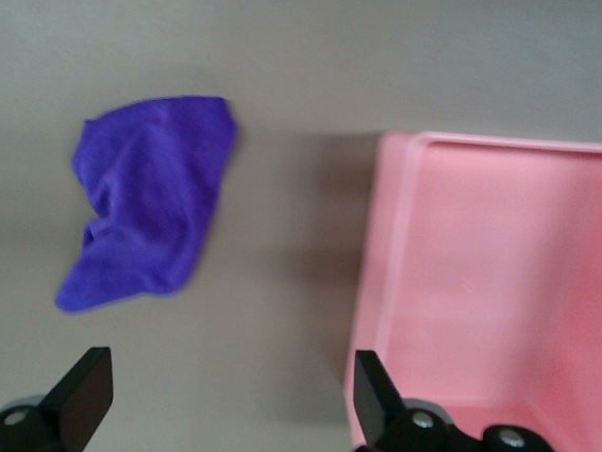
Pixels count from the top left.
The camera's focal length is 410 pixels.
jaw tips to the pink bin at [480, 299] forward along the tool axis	252 millimetres.
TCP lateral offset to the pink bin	Right 237 millimetres.
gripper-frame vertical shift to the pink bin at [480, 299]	Down 65 millimetres.
